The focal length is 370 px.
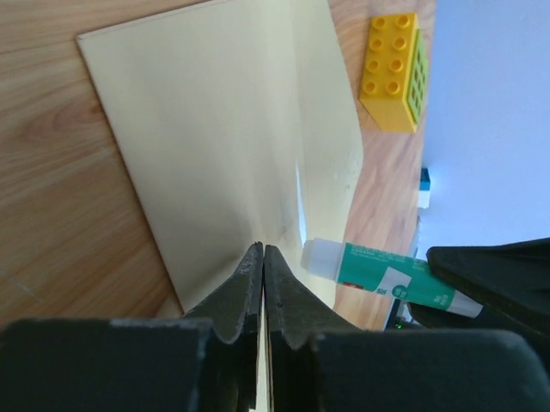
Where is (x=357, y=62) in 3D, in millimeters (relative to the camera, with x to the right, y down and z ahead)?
(58, -102, 265)

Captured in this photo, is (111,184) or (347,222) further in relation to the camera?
(347,222)

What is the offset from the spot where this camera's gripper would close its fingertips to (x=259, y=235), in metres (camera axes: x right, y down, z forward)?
(-0.003, -0.005, 0.022)

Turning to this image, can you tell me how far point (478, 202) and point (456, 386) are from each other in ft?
2.775

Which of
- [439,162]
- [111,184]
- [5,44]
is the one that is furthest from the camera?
[439,162]

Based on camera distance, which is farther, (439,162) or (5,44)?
(439,162)

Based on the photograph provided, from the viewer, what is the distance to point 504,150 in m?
0.699

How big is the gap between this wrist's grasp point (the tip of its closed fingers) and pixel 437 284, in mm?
74

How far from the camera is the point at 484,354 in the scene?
3.2cm

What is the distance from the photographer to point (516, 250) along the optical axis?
156mm

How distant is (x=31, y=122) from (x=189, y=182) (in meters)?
0.053

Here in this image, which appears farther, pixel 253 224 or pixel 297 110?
pixel 297 110

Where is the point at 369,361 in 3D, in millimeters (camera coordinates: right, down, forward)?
(8, 13, 32)

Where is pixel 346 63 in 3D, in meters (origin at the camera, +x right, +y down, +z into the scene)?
(0.047, -0.094, 0.246)

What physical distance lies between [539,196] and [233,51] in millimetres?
777

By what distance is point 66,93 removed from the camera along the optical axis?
82mm

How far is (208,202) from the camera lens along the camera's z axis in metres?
0.133

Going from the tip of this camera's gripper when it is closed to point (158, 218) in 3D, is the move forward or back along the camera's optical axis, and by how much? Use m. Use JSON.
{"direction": "back", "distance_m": 0.037}

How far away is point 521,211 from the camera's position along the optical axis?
0.742 metres

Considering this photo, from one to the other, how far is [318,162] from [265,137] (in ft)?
0.223

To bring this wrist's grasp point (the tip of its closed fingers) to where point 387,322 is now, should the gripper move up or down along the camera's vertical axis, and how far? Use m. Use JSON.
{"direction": "down", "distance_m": 0.168}

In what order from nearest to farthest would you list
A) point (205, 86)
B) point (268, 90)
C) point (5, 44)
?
point (5, 44) → point (205, 86) → point (268, 90)

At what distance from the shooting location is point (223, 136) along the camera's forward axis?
13.5 centimetres

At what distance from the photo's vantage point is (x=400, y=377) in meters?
0.031

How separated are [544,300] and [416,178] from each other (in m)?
0.556

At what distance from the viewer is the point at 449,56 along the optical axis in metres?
0.661

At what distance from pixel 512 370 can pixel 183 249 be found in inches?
4.18
